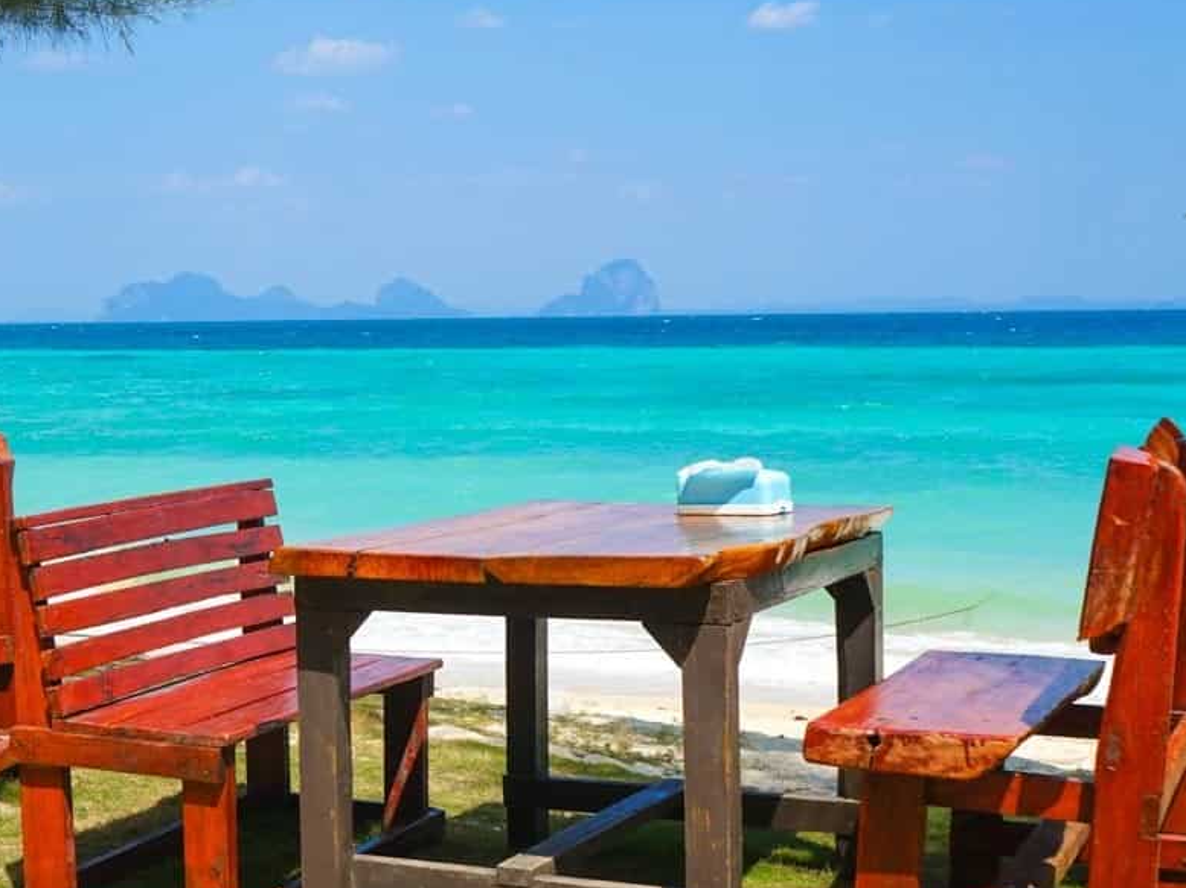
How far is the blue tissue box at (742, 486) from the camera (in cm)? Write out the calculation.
Edges: (676, 486), (791, 486)
Real size ≈ 20.9 cm
Size in pixels = 791 - 676 = 115 px
Focal length ≈ 1980 px
Depth = focal length * real size / size in pixels = 1980 * 20.9 / 115 = 359.8 cm
